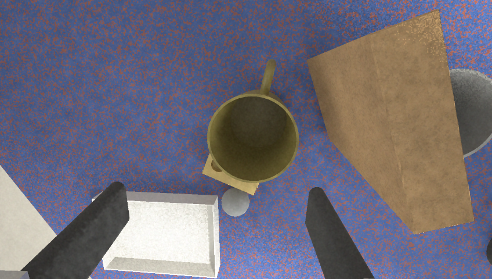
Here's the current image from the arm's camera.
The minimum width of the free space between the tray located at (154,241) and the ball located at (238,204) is 0.011 m.
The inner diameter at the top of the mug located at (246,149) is 0.088 m.
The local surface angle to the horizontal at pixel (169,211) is 0°.
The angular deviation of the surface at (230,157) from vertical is 1°.
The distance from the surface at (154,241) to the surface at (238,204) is 0.190 m.
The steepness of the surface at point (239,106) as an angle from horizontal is 0°.
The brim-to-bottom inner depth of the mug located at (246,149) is 0.116 m.
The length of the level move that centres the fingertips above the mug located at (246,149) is 0.010 m.
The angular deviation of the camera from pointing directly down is 16°.
